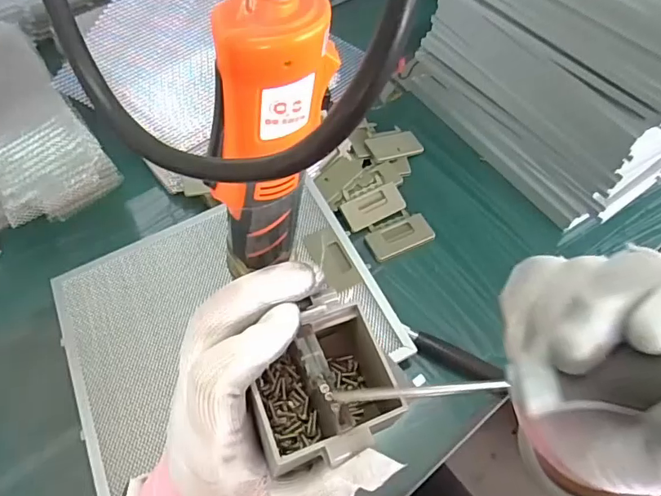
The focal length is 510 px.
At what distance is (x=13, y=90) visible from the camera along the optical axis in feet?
2.050

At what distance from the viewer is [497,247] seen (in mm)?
819

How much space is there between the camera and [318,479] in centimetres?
22.5

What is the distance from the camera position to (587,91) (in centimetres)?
53.0

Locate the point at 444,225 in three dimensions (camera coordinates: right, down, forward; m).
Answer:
(0.205, -0.041, 0.904)

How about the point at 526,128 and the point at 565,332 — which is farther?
the point at 526,128

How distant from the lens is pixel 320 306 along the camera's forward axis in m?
0.234

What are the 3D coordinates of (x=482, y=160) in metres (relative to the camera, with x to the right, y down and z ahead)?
(0.228, -0.132, 0.748)

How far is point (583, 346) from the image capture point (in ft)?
0.572

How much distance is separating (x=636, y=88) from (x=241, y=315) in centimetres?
44.9

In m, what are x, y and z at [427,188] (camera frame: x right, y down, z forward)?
(0.172, -0.106, 0.892)

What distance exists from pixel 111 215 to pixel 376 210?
0.375 metres

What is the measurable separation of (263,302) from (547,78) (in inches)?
19.78

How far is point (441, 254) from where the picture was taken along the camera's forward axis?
36.70 inches

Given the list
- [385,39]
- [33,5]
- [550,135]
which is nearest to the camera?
[385,39]

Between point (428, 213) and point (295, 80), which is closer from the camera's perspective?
point (295, 80)

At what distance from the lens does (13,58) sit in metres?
0.657

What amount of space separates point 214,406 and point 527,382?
0.119m

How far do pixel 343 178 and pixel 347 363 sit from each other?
1.522 ft

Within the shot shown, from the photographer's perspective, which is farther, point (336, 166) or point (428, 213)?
point (428, 213)

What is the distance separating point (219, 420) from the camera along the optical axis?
0.208 m

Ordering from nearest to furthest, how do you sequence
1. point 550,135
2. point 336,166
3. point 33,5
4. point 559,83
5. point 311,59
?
point 311,59, point 559,83, point 550,135, point 336,166, point 33,5

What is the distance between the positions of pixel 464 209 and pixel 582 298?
680 millimetres
